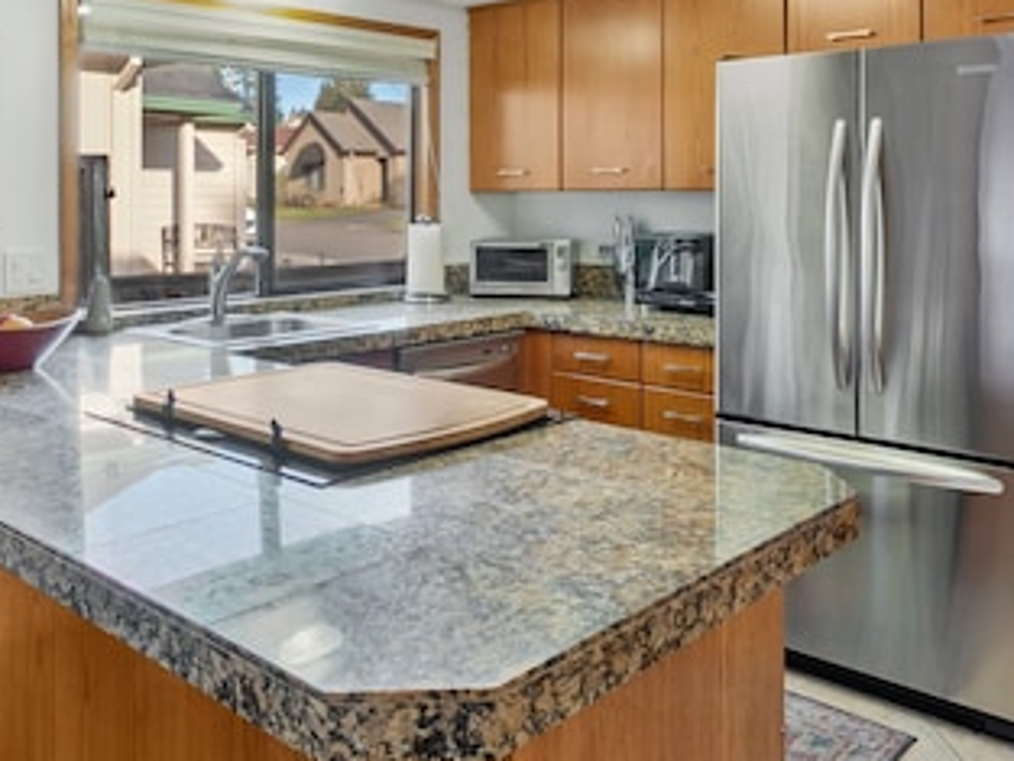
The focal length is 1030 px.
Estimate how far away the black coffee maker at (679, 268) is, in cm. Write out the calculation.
Opposite edges: (674, 231), (674, 311)
True size ≈ 28.7 cm
Size in the image = 311 − 231 = 80 px
Depth = focal length × true size / size in the image = 1030 × 28.7 / 80 = 369.5 cm
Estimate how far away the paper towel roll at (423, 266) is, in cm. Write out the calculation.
Opposite edges: (426, 220), (426, 302)
True size ≈ 31.1 cm
Size in the image = 302 − 220 = 82 px
Depth = focal length × true size / size in the image = 1030 × 31.1 / 82 = 390.6 cm
